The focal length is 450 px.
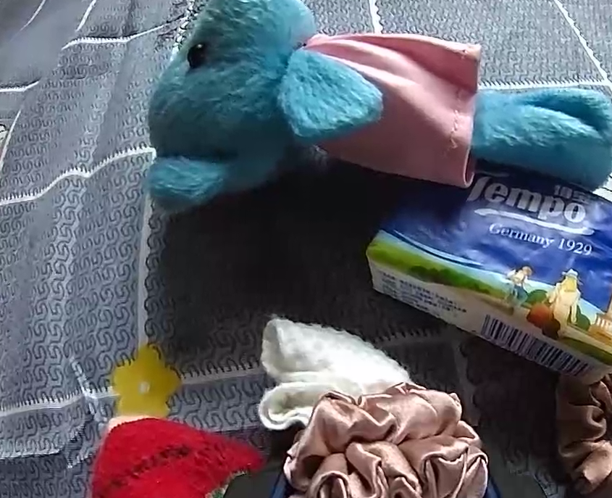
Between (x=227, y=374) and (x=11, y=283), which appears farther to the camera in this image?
(x=11, y=283)

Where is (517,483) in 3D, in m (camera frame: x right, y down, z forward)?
(0.044, 0.050, 0.077)

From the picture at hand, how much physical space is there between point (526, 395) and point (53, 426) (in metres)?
0.166

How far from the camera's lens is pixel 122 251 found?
16.8 cm

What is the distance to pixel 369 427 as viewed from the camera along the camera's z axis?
0.286 ft

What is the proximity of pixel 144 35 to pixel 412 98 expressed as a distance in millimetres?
203

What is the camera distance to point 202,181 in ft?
0.399

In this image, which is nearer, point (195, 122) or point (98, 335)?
point (195, 122)

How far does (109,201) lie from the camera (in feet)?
0.594

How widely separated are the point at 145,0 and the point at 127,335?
22.7 cm

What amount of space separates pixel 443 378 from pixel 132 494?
92 mm

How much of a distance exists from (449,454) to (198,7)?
0.887 ft

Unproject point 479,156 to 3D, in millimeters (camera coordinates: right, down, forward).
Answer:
(47, -27, 115)

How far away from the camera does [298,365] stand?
4.30 inches

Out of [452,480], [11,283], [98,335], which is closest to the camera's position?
[452,480]

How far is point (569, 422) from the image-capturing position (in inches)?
4.00

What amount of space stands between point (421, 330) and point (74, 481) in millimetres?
133

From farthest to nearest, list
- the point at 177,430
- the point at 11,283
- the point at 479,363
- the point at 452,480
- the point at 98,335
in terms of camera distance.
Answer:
1. the point at 11,283
2. the point at 98,335
3. the point at 479,363
4. the point at 177,430
5. the point at 452,480

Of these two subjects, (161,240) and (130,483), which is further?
(161,240)

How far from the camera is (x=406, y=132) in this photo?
0.113 m

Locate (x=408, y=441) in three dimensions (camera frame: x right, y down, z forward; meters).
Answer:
(0.021, 0.041, 0.087)

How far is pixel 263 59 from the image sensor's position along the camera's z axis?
0.392 feet

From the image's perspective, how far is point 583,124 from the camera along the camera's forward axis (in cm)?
10.5
